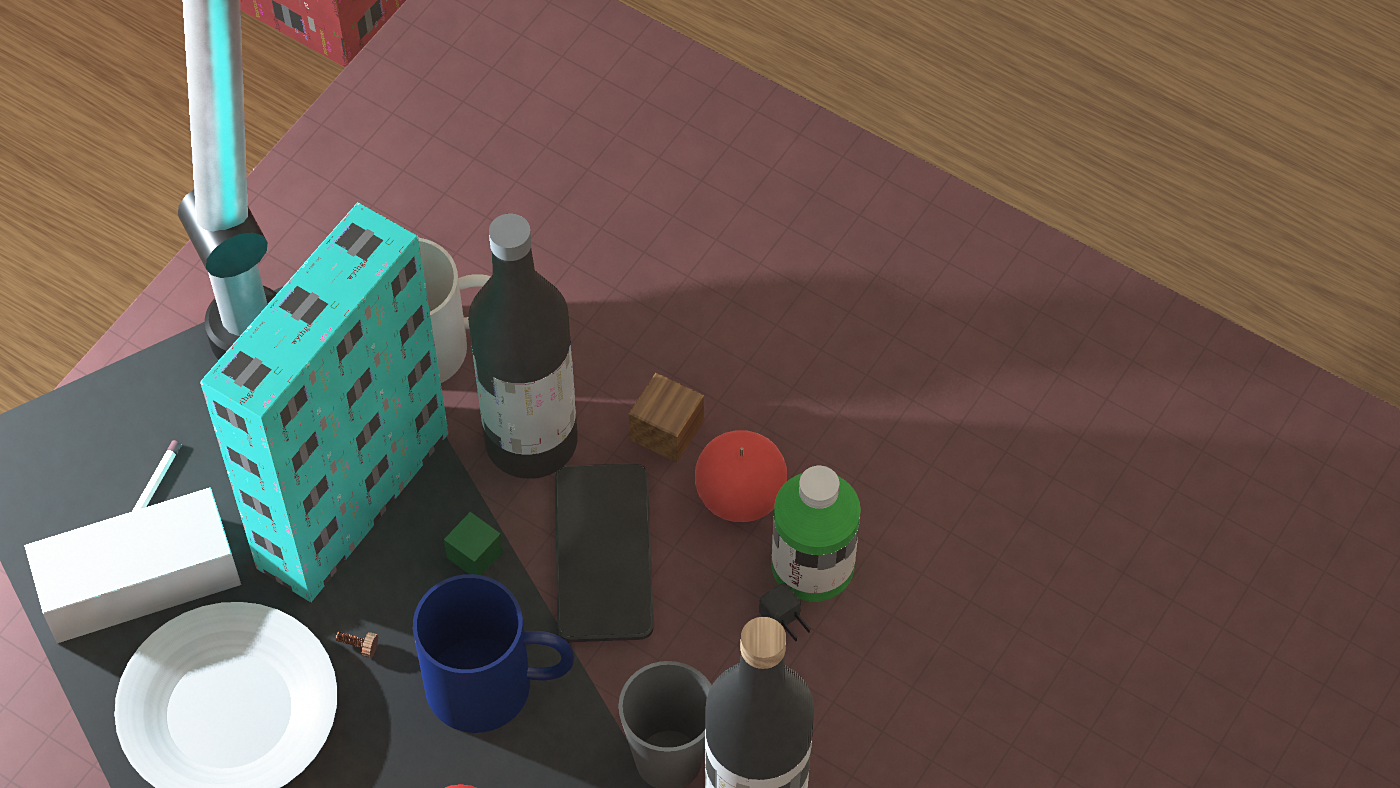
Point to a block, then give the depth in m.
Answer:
(666, 417), 2.197 m

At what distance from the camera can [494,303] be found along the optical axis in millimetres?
2037

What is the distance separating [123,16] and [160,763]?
5.494 ft

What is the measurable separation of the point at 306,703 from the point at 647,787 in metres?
0.270

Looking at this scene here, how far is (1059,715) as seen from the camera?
2.113 m

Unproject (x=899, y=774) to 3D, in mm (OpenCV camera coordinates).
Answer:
(152, 289, 2088)

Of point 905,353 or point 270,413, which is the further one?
point 905,353

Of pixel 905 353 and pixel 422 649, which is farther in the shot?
pixel 905 353

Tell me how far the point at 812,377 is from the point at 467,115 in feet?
1.311

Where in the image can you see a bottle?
(815, 534)

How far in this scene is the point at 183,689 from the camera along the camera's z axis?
2119 mm

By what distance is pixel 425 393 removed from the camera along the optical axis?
7.064 feet

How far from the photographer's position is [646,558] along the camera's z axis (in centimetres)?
217.3

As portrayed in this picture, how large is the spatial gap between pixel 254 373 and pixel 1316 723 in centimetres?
85.1

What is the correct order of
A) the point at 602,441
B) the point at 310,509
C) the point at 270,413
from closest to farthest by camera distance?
the point at 270,413
the point at 310,509
the point at 602,441

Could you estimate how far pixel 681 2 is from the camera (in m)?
3.542

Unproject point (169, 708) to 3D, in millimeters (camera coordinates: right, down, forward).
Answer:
(-408, 242, 2111)

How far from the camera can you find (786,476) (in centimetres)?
217.4

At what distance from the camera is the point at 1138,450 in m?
2.233
